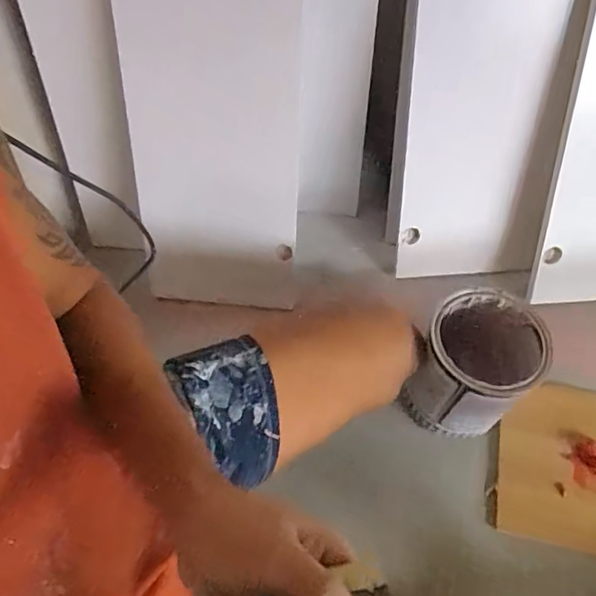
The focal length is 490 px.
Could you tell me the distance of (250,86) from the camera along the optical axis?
0.960 m

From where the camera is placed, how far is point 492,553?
2.341 feet

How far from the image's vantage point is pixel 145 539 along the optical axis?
1.315 feet

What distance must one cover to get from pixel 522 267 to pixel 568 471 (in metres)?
0.374

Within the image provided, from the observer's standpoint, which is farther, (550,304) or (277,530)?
(550,304)

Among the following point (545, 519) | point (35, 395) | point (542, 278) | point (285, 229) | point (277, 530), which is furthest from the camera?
point (285, 229)

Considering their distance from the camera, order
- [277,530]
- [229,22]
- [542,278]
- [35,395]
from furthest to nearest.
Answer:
[542,278] > [229,22] > [35,395] > [277,530]

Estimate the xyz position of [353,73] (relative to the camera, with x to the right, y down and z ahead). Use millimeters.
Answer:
(100, -402, 880)

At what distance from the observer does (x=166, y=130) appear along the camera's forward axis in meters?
1.076

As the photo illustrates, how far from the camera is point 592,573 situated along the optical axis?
68.9 centimetres

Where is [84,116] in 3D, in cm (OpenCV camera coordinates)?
(-36.5, -31.1, 84.5)

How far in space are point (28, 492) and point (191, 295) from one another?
642mm

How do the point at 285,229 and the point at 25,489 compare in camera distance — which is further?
the point at 285,229

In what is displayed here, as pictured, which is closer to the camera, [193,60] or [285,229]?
[193,60]

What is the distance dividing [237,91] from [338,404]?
2.127ft

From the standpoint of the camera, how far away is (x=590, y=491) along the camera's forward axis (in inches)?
29.29

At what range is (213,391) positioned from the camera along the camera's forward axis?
0.539m

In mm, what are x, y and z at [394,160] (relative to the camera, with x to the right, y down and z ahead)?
(188, -267, 959)

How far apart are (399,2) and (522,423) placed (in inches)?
27.10

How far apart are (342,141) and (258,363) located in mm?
585

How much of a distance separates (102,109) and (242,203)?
0.363 metres

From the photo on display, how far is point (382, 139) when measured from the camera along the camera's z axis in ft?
3.104

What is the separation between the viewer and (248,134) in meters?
1.030
